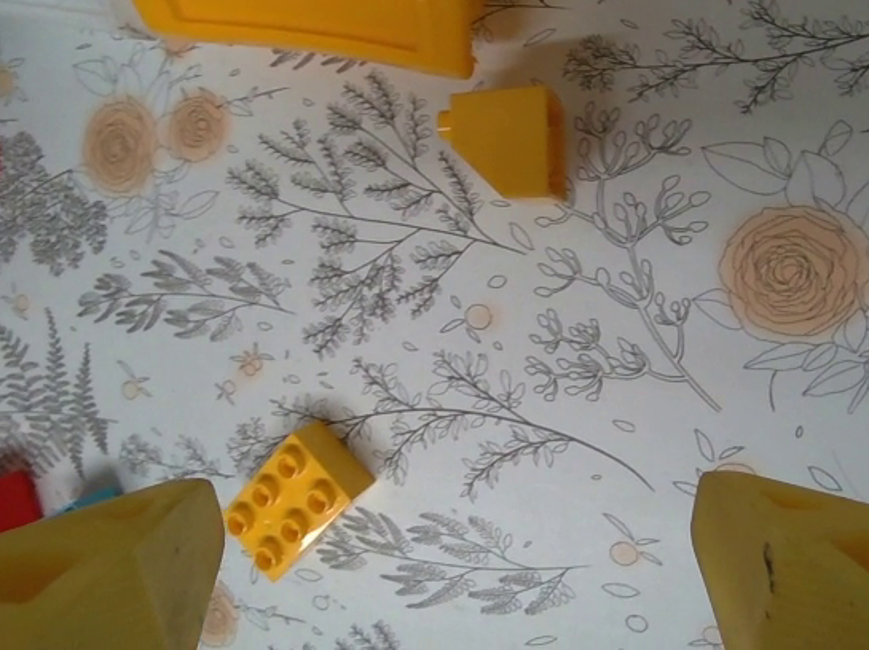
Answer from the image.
Input: Going by the picture, should the small orange lego at x=297, y=494 be shifted left or right to make it more off-centre?
Output: Left.
Input: After a horizontal flip of the image, would the small orange lego at x=297, y=494 sit on the right side of the sloped orange lego at x=514, y=140?
Output: Yes.
Input: Which of the small orange lego at x=297, y=494 or the sloped orange lego at x=514, y=140 would a wiper moving upward from the image's bottom border reach sooner?
Output: The small orange lego.
Input: Suppose the image is a map with north at the top. Is the small orange lego at x=297, y=494 north of the sloped orange lego at x=514, y=140?
Output: No.
